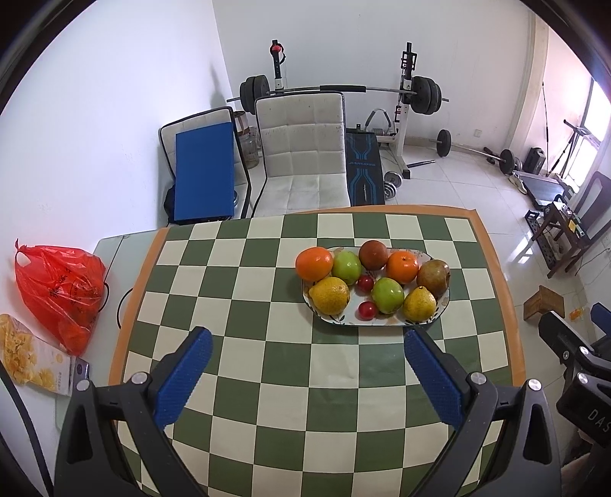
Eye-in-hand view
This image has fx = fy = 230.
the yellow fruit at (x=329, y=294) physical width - 6.0 centimeters
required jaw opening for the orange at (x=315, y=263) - 6.6 centimeters
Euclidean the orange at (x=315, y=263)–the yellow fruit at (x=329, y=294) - 5.7 centimeters
